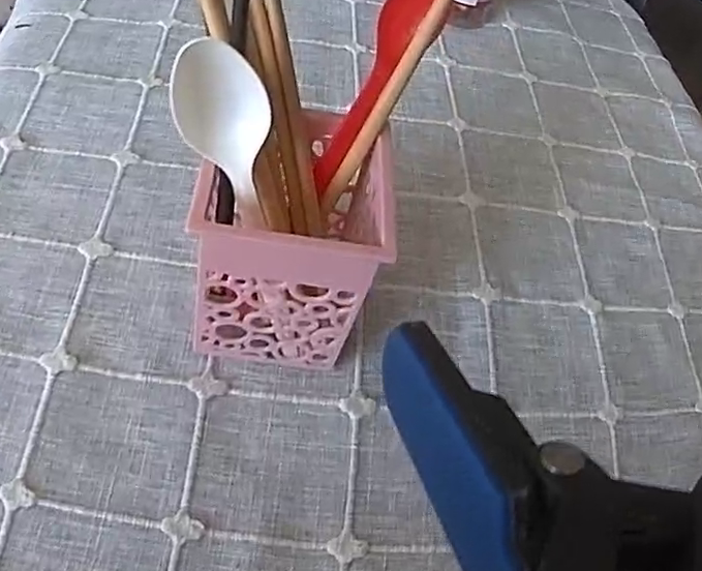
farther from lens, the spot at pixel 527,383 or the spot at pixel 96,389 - the spot at pixel 527,383
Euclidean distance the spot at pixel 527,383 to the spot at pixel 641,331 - 9.4 cm
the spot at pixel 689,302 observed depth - 38.2 cm
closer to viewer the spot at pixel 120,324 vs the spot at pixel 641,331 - the spot at pixel 120,324
